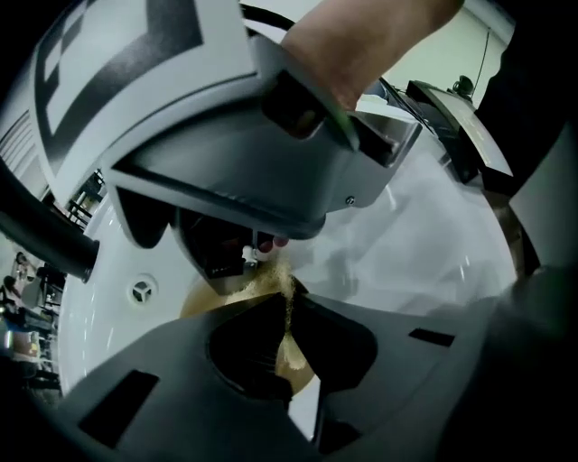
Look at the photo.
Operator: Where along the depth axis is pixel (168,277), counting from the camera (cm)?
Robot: Looks like 10.0 cm.
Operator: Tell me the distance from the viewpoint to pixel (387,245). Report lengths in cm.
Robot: Roughly 15.9 cm.
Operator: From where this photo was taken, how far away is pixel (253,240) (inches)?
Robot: 3.1 in.
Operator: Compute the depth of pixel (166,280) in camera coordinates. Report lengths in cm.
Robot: Somewhere near 9.8 cm.
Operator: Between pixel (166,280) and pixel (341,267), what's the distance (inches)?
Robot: Estimated: 7.2 in.
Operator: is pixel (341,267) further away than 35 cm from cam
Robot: nope
